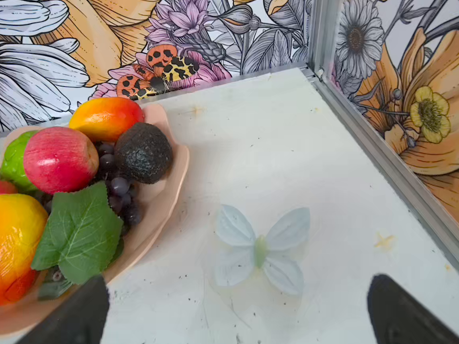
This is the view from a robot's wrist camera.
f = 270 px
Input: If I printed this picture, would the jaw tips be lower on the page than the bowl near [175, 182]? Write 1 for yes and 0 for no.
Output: 1
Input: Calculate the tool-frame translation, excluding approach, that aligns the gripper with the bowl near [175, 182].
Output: 0.062 m left; 0.075 m down
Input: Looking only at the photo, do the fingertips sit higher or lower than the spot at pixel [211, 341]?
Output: higher
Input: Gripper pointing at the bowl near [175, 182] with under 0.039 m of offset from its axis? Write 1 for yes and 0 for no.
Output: 0
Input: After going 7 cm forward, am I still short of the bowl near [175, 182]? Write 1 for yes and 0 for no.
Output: 1
